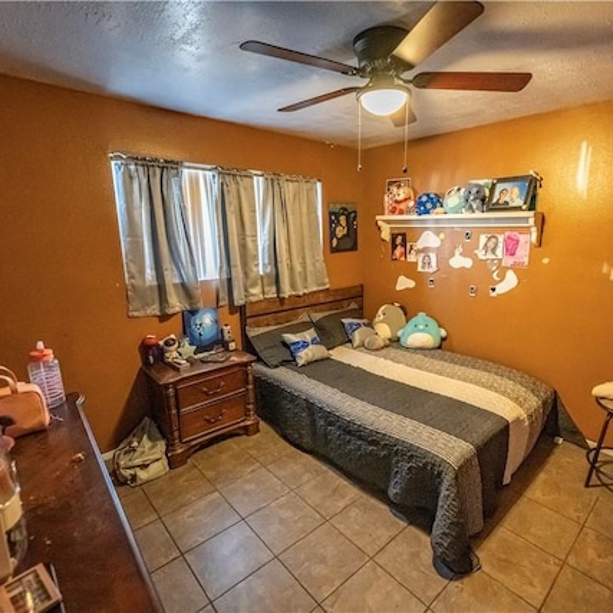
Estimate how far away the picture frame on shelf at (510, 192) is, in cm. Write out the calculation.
Edges: (489, 192), (537, 192)
True span ≈ 34.7 cm
Apparent span = 537 - 489 = 48 px
Focal length ≈ 380 px
Depth = focal length × true span / apparent span = 380 × 34.7 / 48 = 274.7 cm
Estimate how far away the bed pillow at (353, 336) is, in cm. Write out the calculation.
Edges: (348, 317), (363, 346)
True span ≈ 30.1 cm
Apparent span = √((363 - 348)² + (346 - 317)²) = 33 px
Depth = focal length × true span / apparent span = 380 × 30.1 / 33 = 346.6 cm
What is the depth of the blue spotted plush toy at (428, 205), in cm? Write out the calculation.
Edges: (414, 203), (443, 203)
True span ≈ 24.2 cm
Apparent span = 443 - 414 = 29 px
Depth = focal length × true span / apparent span = 380 × 24.2 / 29 = 317.1 cm
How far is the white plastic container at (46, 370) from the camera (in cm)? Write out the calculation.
Edges: (39, 340), (51, 408)
True span ≈ 32.3 cm
Apparent span = √((51 - 39)² + (408 - 340)²) = 69 px
Depth = focal length × true span / apparent span = 380 × 32.3 / 69 = 177.9 cm
